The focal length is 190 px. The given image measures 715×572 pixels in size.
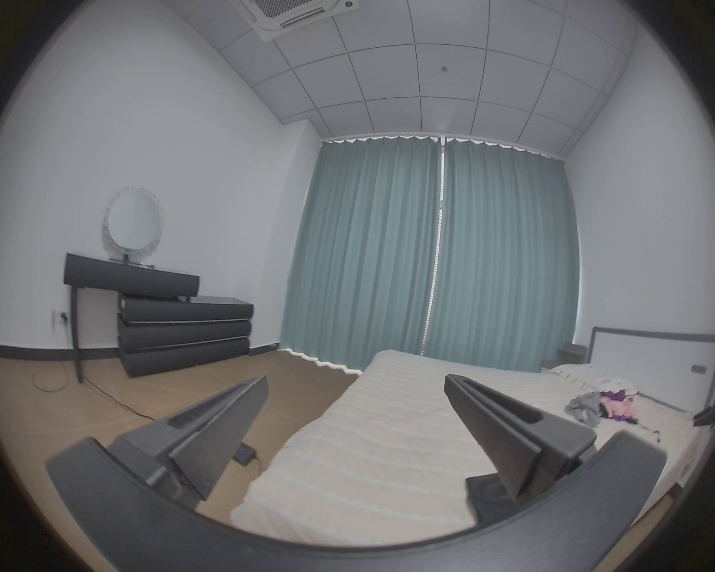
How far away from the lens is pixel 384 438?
473mm

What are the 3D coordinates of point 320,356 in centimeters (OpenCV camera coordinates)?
(-41.5, 78.4, 208.2)

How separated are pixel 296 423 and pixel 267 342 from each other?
1.265 metres

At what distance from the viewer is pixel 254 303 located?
1841 mm

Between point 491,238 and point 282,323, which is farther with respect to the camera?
point 282,323

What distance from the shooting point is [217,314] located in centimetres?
145.4

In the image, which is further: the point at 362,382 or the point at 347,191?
the point at 347,191

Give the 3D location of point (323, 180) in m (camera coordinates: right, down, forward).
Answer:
(-0.439, -1.375, 2.296)

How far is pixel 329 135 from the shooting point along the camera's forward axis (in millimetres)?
2267

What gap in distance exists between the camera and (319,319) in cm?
212.6

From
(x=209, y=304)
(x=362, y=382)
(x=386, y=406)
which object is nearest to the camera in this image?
(x=386, y=406)

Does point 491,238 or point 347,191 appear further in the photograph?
point 347,191

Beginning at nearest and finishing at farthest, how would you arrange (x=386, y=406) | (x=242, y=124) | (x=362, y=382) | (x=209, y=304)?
(x=386, y=406) < (x=362, y=382) < (x=209, y=304) < (x=242, y=124)

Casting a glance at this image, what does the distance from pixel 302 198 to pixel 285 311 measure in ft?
4.663

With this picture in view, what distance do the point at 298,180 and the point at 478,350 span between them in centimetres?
271.4

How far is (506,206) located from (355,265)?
1.770 metres

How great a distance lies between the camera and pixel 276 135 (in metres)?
2.004

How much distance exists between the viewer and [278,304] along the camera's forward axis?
216.7cm

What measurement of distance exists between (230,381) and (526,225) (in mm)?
3079

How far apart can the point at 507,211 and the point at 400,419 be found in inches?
85.46

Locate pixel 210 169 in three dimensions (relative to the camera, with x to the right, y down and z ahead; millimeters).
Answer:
(-1395, -1114, 1395)

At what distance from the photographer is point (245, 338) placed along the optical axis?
1784 millimetres

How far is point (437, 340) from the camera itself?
68.71 inches
